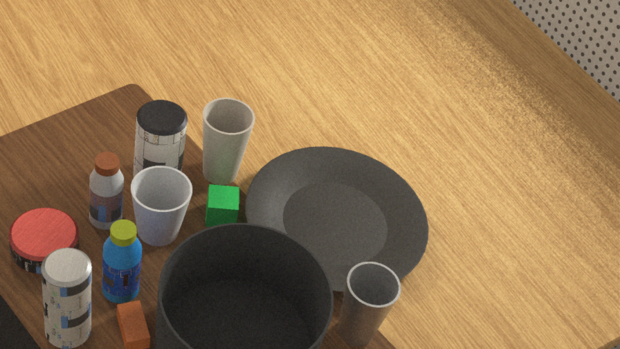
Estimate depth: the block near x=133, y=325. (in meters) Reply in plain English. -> The depth of the block near x=133, y=325 is 1.07m.
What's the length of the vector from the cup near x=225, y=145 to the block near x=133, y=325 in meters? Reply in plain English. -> As the crow flies, the cup near x=225, y=145 to the block near x=133, y=325 is 0.27m.
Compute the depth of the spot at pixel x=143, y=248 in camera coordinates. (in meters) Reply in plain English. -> The distance between the lens and the spot at pixel x=143, y=248 is 1.17m.
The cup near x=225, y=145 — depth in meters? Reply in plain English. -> From the lens, the cup near x=225, y=145 is about 1.20m away.
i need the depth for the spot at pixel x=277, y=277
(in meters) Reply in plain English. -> In this image, the depth of the spot at pixel x=277, y=277 is roughly 1.14m.
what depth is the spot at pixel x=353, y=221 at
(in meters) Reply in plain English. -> The distance between the lens and the spot at pixel x=353, y=221 is 1.27m.
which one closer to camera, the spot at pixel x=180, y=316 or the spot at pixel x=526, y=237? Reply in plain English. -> For the spot at pixel x=180, y=316 versus the spot at pixel x=526, y=237, closer to the camera is the spot at pixel x=180, y=316.
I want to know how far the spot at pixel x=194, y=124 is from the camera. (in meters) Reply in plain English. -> The distance between the lens and the spot at pixel x=194, y=124 is 1.34m.
